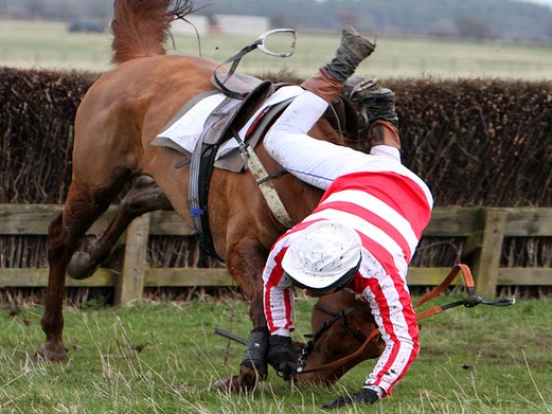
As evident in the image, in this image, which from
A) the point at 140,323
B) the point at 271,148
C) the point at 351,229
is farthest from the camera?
the point at 140,323

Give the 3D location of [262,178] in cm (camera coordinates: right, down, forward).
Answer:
(-8, -16, 1235)

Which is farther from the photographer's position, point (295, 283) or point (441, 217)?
point (441, 217)

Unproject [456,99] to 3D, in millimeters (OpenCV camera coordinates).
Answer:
(1603, -962, 20111)

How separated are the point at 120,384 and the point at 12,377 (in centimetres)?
79

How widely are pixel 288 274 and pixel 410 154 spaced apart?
10011 mm

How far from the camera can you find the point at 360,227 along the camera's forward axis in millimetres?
10815

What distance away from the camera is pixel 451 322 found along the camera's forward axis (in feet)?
61.2

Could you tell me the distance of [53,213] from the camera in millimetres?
18664

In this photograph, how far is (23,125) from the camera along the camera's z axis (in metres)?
19.0

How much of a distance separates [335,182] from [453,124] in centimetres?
869

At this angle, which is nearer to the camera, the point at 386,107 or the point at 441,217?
the point at 386,107

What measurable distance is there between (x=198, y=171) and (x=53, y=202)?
258 inches

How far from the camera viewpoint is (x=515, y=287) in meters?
20.9

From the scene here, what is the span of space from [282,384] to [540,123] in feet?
28.8

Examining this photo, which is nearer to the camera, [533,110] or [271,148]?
[271,148]

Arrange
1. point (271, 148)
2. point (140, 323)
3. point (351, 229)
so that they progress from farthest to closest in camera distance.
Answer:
point (140, 323) > point (271, 148) > point (351, 229)

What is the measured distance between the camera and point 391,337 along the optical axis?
422 inches

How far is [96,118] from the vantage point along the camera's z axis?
15173 mm

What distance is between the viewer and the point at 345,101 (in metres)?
13.3

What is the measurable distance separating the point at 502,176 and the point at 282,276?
9.89 metres

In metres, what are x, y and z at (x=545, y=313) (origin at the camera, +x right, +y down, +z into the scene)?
(2.32, 0.92, 19.48)

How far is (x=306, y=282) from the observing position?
10.0m
